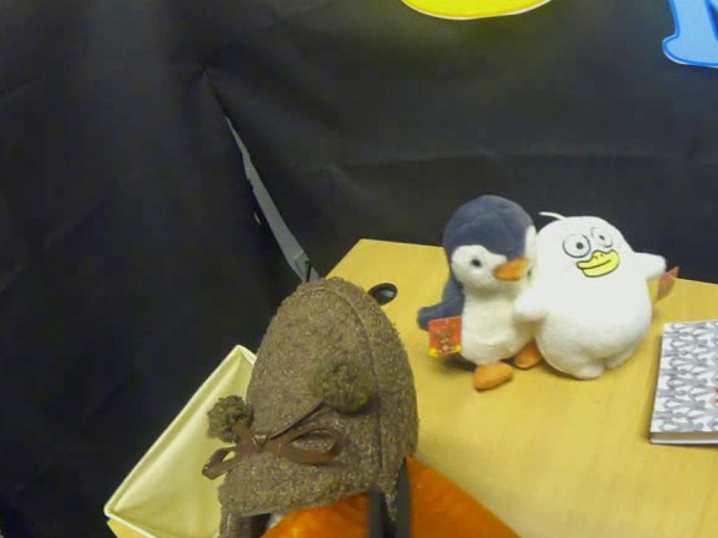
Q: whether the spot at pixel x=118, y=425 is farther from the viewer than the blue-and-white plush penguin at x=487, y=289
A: Yep
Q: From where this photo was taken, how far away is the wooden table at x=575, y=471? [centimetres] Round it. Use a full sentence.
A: From where the picture was taken, the wooden table at x=575, y=471 is about 32 centimetres away.
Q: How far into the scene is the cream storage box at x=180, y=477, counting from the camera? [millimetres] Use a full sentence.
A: The range from the camera to the cream storage box at x=180, y=477 is 329 millimetres.
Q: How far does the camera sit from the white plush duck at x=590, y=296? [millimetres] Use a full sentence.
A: The white plush duck at x=590, y=296 lies at roughly 354 millimetres from the camera.
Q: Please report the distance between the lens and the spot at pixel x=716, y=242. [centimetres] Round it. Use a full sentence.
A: The camera is separated from the spot at pixel x=716, y=242 by 46 centimetres.
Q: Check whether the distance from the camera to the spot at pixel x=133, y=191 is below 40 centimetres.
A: Nope
